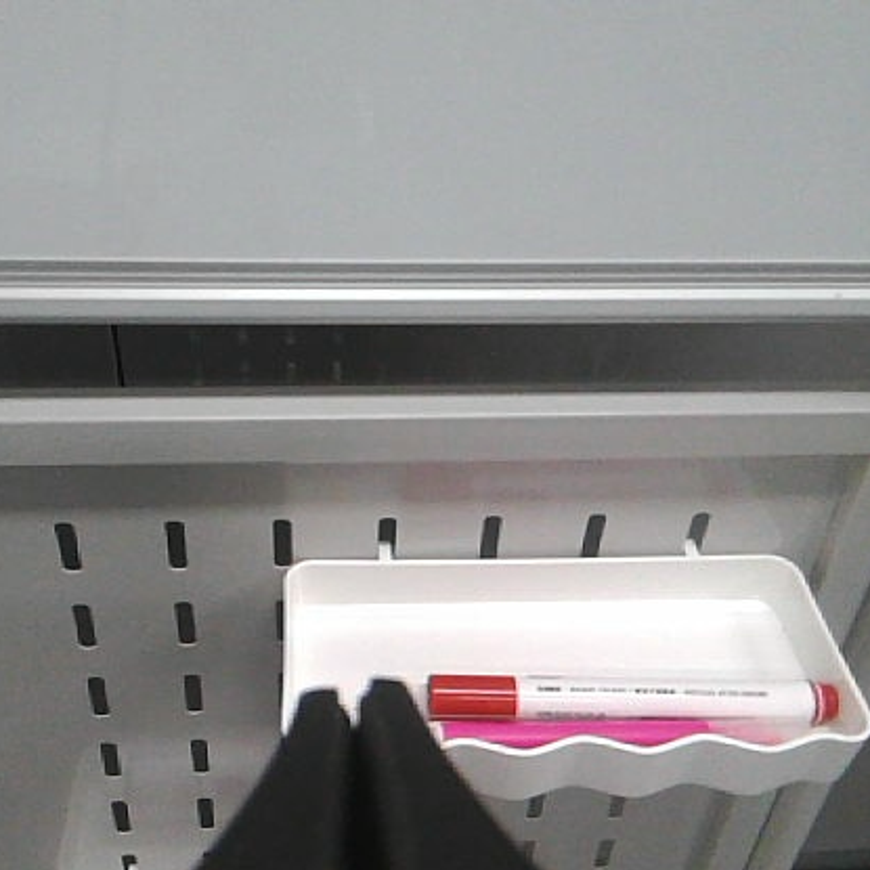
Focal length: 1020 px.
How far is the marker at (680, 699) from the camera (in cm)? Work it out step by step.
True size: about 14.0 cm
Opposite edges: (428, 697), (839, 701)
Size in the image = sqrt((839 - 428)^2 + (701 - 697)^2) = 411 px
Distance = focal length * true size / size in the image = 1020 * 14.0 / 411 = 34.7 cm
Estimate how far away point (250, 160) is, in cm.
29.0
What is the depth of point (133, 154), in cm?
28.7
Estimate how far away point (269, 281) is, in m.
0.311
